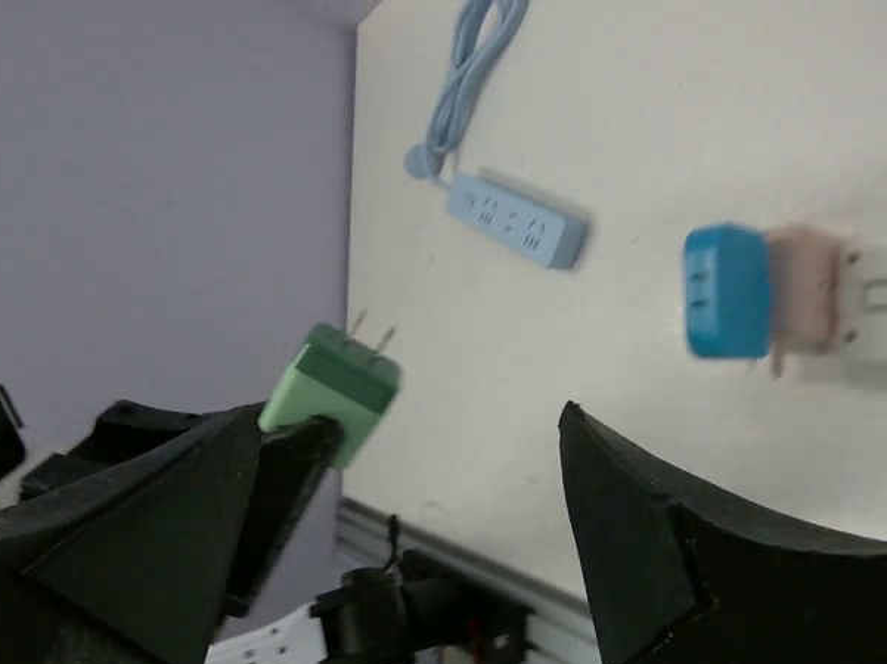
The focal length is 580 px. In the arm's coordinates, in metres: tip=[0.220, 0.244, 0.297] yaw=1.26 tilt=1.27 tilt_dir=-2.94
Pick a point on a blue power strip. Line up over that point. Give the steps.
Blue power strip: at (518, 222)
Going straight down, the gripper lands at: (885, 420)
Offset right in the image ≈ -0.245 m
Offset up in the image ≈ 0.170 m
Image right, in the arm's axes = (cos(yaw), sin(yaw)) = (cos(1.26), sin(1.26)) = (0.306, 0.952)
Image up, in the arm's axes = (-sin(yaw), cos(yaw)) = (-0.952, 0.306)
Move = offset right × image right + offset up × image up = -0.245 × (0.306, 0.952) + 0.170 × (-0.952, 0.306) = (-0.237, -0.181) m
Target = tip + move = (0.220, 0.244) + (-0.237, -0.181) = (-0.017, 0.063) m
Distance to move = √((-0.237)² + (-0.181)²) = 0.298 m
Lined up before the move (within 0.02 m)? 0.298 ≥ 0.02, so no
